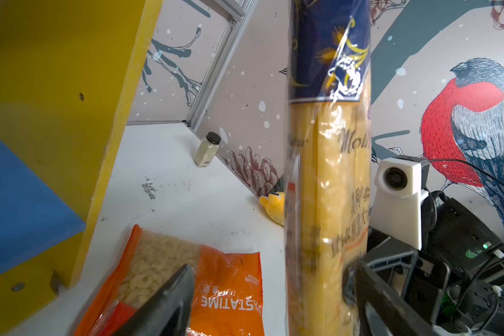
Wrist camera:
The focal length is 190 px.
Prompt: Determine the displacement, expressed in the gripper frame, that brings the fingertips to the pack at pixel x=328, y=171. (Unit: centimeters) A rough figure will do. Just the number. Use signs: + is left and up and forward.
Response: [-3, 4, 2]

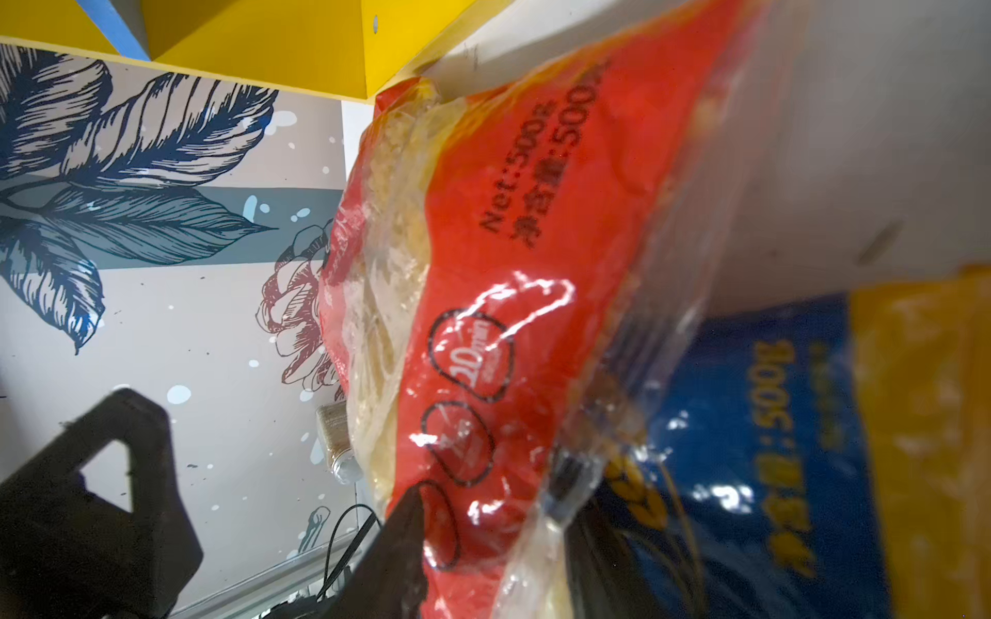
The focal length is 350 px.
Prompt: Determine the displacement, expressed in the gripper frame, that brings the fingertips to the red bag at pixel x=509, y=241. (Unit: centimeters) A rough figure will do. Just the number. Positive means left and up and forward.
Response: [0, 7, 0]

